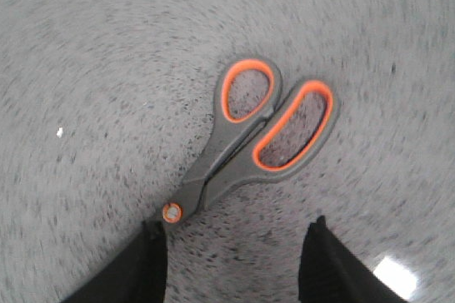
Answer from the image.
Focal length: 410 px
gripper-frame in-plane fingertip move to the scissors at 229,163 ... 0.2 centimeters left, then 2.8 centimeters down
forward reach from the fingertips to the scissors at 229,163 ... 12.1 centimeters
